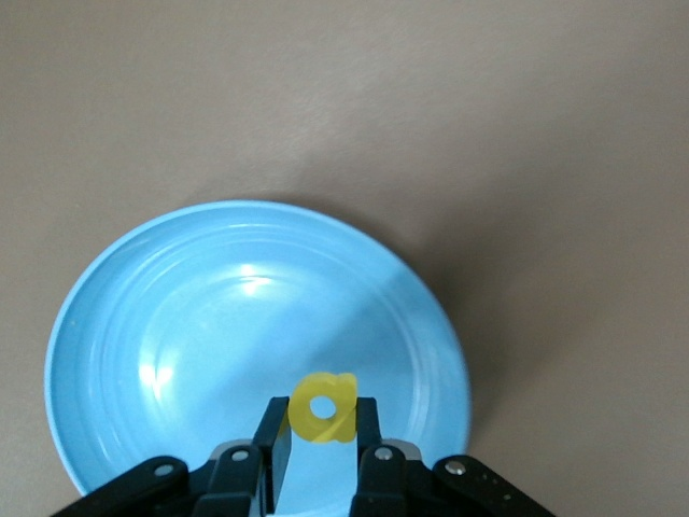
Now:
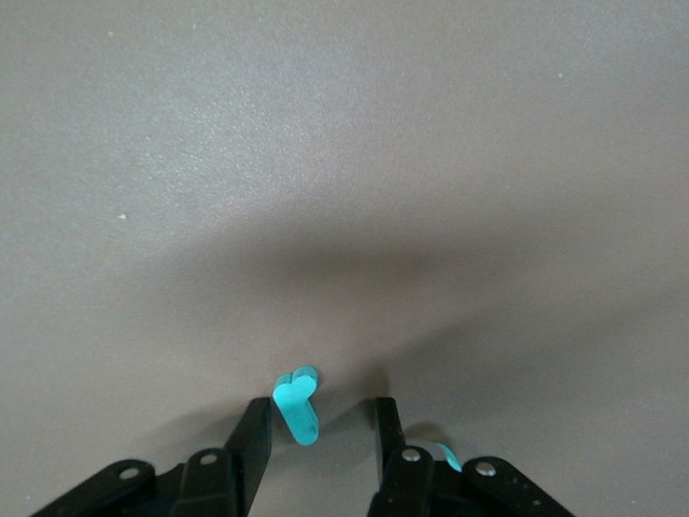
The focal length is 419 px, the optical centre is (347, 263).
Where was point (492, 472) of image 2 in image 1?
on the gripper
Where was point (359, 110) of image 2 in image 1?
out of view
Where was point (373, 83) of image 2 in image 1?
out of view
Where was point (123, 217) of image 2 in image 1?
out of view
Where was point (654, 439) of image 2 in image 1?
out of view
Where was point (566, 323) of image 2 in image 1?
out of view
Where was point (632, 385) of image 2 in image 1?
out of view
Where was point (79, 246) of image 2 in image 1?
out of view
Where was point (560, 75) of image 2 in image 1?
out of view
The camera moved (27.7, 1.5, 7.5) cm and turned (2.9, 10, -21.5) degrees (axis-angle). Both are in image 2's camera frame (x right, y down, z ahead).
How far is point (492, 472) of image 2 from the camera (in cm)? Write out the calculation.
Same point in image 1: it moves with the camera, so can't triangulate
Depth ≈ 10.5 cm
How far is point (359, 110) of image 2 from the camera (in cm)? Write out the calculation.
Same point in image 1: out of view, so can't triangulate
Depth ≈ 14.1 cm
